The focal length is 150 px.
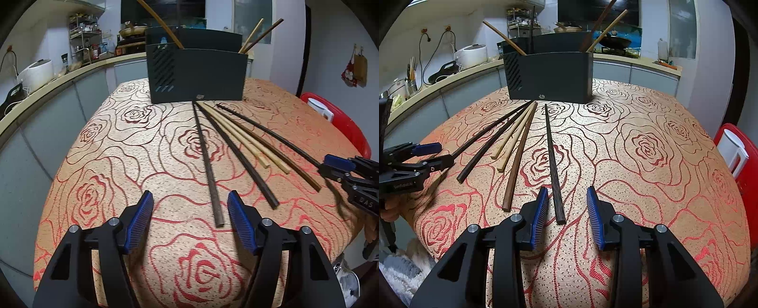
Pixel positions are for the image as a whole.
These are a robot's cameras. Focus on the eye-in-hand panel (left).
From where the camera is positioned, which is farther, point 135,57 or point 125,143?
point 135,57

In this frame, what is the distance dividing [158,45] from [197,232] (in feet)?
0.938

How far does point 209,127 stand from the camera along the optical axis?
0.215 m

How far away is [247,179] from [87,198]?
0.552 ft

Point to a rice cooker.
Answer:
[35,73]

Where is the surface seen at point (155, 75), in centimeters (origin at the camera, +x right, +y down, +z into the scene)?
(-6.6, -15.7, 24.5)

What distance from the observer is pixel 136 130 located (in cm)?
20.9

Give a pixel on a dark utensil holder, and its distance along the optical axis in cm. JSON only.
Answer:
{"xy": [197, 75], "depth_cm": 25.8}

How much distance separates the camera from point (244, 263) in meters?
0.082

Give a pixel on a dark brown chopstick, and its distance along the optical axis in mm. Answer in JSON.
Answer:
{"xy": [210, 166], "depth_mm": 154}

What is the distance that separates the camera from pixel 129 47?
0.923 metres

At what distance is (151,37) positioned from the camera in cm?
19.2

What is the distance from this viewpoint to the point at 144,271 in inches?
3.08

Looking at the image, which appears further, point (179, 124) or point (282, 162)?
point (179, 124)

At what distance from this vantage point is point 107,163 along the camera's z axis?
158 millimetres

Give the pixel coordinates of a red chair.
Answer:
(346, 128)

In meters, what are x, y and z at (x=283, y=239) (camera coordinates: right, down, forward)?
(0.053, 0.047, 0.061)

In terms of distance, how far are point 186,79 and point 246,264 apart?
0.299 metres

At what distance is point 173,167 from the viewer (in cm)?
15.5

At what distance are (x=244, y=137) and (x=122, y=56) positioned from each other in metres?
1.129

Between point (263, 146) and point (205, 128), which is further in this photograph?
point (205, 128)
